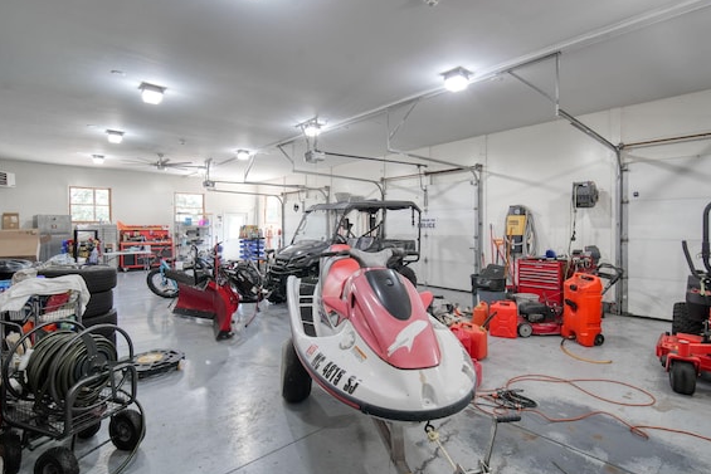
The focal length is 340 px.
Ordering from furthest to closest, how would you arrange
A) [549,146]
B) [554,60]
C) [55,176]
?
1. [55,176]
2. [549,146]
3. [554,60]

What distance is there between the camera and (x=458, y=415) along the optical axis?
2604 millimetres

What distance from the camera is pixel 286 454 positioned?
2.16 meters

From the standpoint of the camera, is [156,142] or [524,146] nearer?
[524,146]

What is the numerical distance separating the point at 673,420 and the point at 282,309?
5.02 m

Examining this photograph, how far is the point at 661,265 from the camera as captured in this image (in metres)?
5.18

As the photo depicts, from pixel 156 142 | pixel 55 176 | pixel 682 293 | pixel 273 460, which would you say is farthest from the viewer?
pixel 55 176

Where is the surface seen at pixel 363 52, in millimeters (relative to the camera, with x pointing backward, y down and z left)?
(-3766, -2047, -82)

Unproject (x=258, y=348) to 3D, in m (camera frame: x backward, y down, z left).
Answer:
(-4.05, 1.31, 1.14)

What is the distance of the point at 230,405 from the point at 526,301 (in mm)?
3919

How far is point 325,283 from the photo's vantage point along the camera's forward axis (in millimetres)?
2709

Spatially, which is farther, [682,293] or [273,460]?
[682,293]

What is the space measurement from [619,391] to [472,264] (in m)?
4.55

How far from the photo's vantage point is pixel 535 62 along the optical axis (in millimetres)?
3882

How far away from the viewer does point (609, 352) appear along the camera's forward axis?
3874 millimetres

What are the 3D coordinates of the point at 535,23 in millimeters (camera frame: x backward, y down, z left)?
(-3193, -2019, -1696)

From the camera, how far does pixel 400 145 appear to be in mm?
8325

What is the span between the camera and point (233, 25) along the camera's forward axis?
10.7 feet

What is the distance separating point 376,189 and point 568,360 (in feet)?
22.2

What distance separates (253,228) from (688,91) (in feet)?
36.4

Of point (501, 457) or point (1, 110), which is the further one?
point (1, 110)

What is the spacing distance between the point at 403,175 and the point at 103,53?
6.52 metres

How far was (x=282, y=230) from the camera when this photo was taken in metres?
12.7
